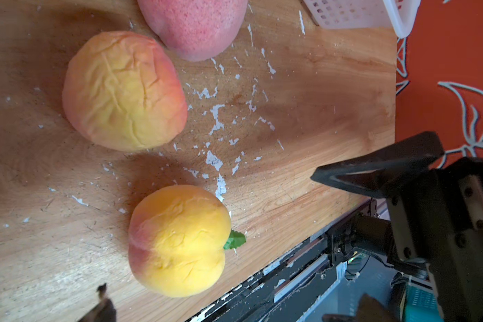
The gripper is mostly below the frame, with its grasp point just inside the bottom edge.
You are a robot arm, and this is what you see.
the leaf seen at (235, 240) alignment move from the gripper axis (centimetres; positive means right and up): 0.6, -4.5
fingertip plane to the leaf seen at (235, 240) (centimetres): 9.3
